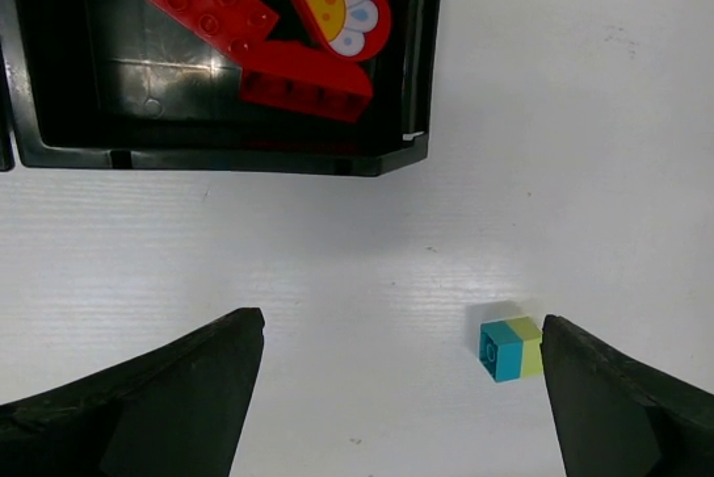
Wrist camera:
If you listed the objects in the order a Hebrew reader scans a line, which comes first, the red lego at (290,76) or the lime-and-teal brick at (508,346)? the lime-and-teal brick
If x increases rightward in the image, is the image x of the red lego at (290,76) minus the image x of the lime-and-teal brick at (508,346) negative or positive? negative
